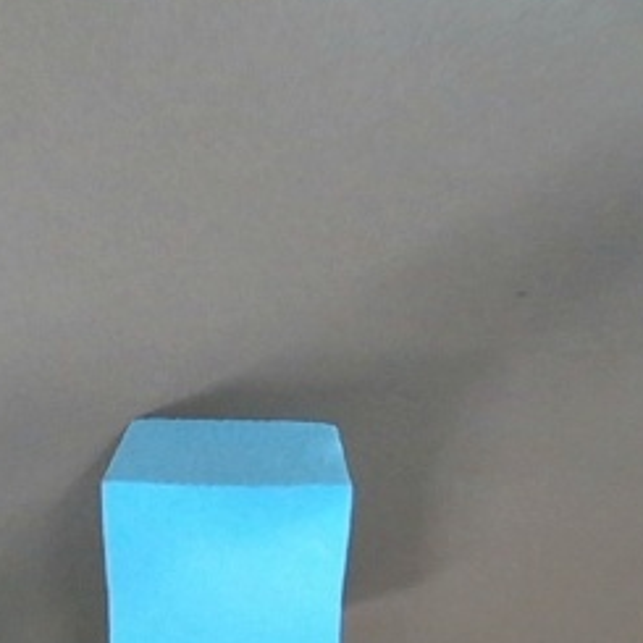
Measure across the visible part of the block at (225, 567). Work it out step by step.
Actual span ~ 5.1 cm
Endpoints: (104, 565), (348, 570)
Span in the image = sqrt((348 - 104)**2 + (570 - 565)**2) = 244 px
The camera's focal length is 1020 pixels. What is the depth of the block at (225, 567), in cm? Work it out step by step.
Distance from the camera = focal length * actual span / span in the image = 1020 * 5.1 / 244 = 21.3 cm
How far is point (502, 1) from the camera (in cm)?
25.8
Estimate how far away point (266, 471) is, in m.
0.224
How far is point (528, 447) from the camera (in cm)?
29.0
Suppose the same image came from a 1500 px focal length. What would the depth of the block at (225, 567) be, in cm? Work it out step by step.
Distance from the camera = focal length * actual span / span in the image = 1500 * 5.1 / 244 = 31.4 cm
